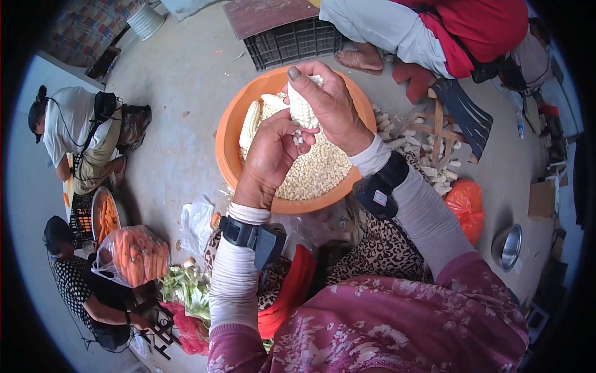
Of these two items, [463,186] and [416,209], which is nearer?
[416,209]

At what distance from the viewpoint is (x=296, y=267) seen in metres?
0.42

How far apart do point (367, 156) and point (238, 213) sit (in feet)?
0.60

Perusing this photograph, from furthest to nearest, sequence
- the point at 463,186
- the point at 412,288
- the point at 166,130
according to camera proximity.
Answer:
the point at 166,130 > the point at 463,186 > the point at 412,288

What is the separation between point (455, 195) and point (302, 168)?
667 mm

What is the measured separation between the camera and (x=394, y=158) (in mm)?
230

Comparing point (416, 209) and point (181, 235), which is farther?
point (181, 235)

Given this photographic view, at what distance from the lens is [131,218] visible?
2.612 ft

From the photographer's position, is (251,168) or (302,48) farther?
(302,48)

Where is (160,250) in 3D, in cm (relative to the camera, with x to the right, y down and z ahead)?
(-67.5, 33.6, 70.5)

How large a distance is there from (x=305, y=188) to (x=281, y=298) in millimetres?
370

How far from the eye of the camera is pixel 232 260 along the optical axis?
0.800ft

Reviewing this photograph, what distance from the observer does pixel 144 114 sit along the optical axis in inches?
33.14

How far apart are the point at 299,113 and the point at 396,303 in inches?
11.50

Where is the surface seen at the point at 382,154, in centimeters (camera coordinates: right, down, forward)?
(10.8, -3.5, 22.8)

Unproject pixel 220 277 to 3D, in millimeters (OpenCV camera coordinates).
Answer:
(-120, 146, 245)

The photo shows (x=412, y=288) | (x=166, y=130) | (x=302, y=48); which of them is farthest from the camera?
(x=166, y=130)

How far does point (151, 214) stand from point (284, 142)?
0.98m

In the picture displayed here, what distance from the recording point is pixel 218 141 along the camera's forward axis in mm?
576

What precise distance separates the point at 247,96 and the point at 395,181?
1.870ft

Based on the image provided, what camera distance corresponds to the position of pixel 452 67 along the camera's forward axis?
14.41 inches

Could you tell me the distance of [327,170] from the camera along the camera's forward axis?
639mm

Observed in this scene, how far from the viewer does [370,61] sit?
68.3cm
